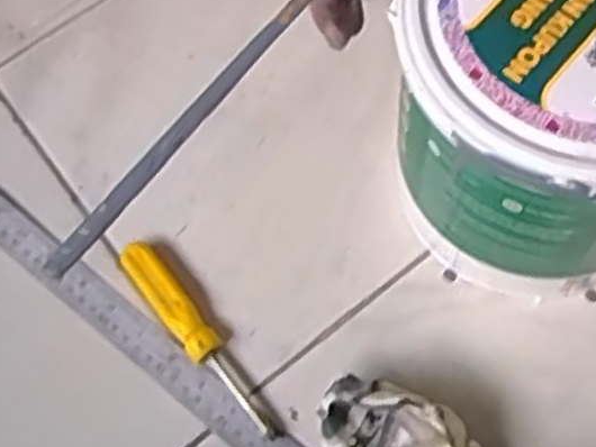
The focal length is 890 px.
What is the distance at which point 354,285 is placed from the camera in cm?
57.4

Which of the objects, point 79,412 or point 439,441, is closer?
point 439,441

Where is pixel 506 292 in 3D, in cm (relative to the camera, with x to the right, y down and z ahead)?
(13.2, 4.3, 56.5)

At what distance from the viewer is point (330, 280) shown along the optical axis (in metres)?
0.576

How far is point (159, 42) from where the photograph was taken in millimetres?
643

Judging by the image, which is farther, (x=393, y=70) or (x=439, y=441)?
(x=393, y=70)

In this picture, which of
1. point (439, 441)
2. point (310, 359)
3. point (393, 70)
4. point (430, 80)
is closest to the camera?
point (430, 80)

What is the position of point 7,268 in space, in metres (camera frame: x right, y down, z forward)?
(-0.196, 0.030, 0.619)

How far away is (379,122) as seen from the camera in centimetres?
60.7

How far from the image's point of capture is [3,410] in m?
0.586

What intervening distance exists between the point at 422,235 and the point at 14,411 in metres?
0.281

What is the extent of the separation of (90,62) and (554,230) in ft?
1.180

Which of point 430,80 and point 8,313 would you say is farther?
point 8,313

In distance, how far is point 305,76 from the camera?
0.621m

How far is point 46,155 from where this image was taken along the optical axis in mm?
619

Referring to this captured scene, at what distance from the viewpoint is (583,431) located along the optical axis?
0.535 metres

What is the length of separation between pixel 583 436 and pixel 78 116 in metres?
0.391

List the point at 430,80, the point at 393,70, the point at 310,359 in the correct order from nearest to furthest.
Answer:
the point at 430,80 → the point at 310,359 → the point at 393,70

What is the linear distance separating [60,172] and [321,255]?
18.8 cm

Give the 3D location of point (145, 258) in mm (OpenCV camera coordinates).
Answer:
(-96, 22, 574)

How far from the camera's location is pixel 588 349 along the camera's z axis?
0.551m

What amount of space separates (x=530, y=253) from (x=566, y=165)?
117 mm

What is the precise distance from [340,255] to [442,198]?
11.2 centimetres
